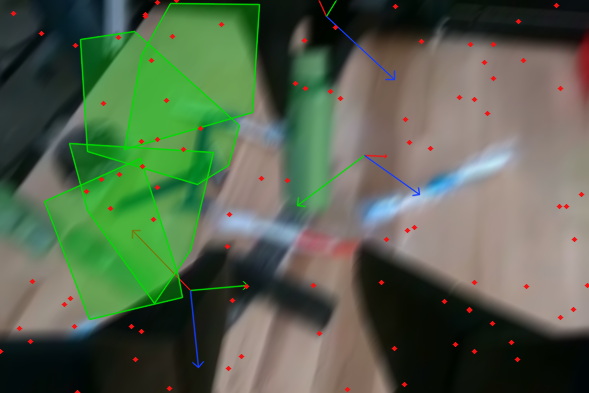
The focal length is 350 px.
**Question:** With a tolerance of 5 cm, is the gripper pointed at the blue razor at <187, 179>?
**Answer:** no

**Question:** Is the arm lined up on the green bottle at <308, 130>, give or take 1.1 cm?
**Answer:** no

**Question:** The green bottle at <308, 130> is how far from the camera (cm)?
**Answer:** 21.1 cm

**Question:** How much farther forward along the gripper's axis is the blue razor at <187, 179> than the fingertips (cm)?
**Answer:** 25.2 cm

